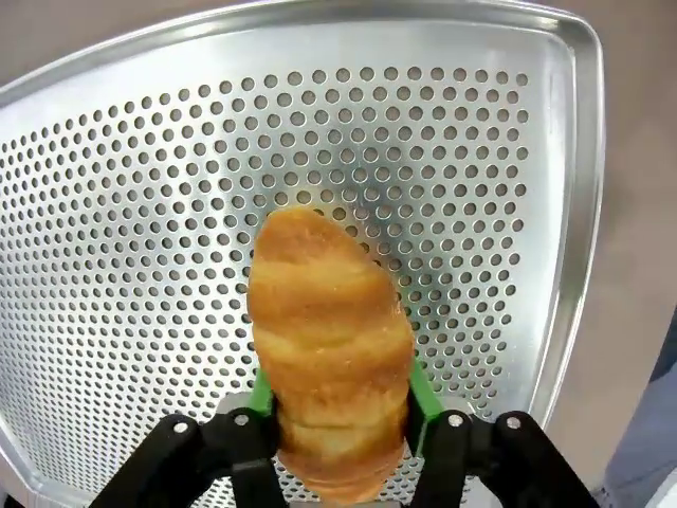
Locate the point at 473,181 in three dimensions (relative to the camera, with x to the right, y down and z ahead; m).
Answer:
(0.049, -0.029, 0.132)

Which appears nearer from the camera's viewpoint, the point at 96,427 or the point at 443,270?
the point at 443,270

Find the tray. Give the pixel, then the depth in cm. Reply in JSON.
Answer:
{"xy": [128, 212], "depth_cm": 13.8}

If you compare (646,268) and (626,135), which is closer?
(626,135)

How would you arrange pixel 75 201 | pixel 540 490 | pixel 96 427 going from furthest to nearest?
pixel 96 427 > pixel 75 201 > pixel 540 490

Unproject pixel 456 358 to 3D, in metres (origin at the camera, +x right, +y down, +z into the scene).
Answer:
(0.052, 0.043, 0.161)

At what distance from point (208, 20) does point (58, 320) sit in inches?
6.29

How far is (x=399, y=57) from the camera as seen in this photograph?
0.12 m

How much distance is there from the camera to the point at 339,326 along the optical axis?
0.10 metres

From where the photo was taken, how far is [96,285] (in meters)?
0.15

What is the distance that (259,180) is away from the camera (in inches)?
5.25

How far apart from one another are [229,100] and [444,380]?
0.15 meters

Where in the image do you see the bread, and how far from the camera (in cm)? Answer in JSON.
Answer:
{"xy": [330, 350], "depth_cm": 10.5}

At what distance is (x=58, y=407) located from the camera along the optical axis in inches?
7.28

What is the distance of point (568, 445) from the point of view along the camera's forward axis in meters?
0.19

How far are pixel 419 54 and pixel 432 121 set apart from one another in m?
0.02

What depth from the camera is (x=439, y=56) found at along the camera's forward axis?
11.6 cm

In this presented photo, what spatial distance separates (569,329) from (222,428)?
0.469 feet

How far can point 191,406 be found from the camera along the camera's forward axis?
174mm
